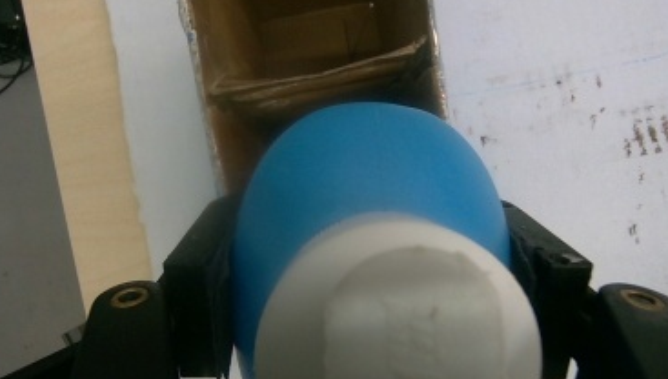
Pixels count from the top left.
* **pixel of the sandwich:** not in the image
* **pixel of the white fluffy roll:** not in this picture
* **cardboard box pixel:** (313, 57)
